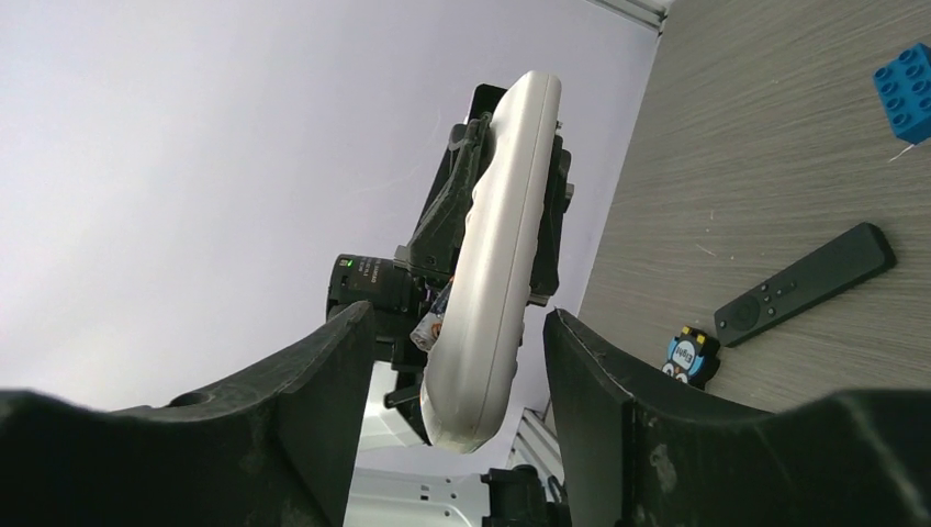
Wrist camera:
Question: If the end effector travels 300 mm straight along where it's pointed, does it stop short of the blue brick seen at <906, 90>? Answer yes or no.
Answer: No

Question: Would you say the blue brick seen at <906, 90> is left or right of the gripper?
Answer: Right

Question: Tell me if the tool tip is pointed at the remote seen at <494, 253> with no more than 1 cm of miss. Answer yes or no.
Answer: No

